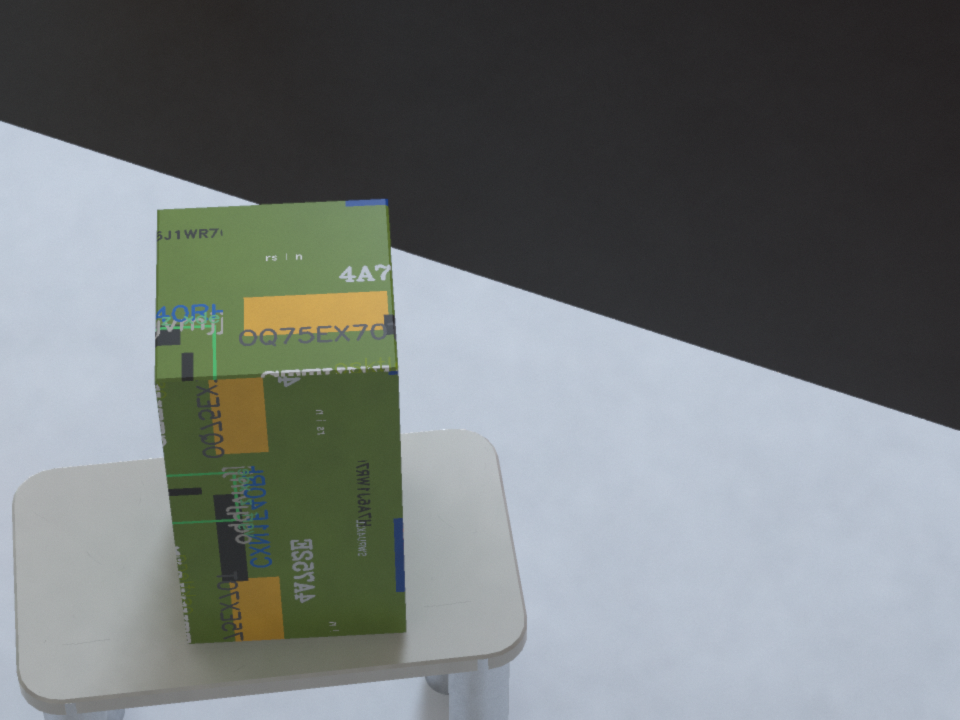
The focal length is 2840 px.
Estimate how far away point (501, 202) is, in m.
2.37
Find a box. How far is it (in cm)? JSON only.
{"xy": [281, 419], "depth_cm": 83.0}
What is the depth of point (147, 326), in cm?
117.7
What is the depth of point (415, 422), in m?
1.14
